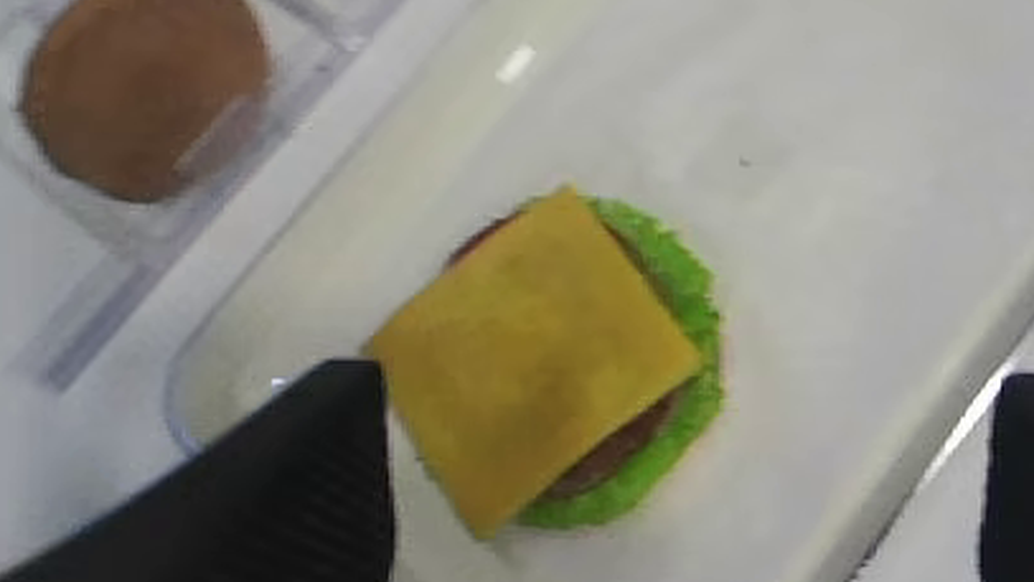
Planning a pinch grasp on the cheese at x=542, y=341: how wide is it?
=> Around 0.092 metres.
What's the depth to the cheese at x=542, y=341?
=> Around 0.406 metres.
